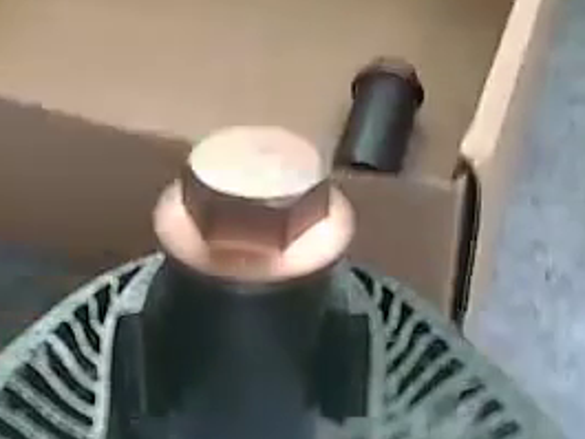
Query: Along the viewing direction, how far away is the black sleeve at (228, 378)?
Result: around 113 millimetres
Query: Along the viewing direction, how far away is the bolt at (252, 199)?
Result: around 102 millimetres
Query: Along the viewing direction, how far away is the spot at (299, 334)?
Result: around 112 millimetres
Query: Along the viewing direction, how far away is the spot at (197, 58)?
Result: around 310 millimetres
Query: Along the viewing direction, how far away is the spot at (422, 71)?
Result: around 302 millimetres
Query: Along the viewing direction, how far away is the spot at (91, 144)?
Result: around 205 millimetres
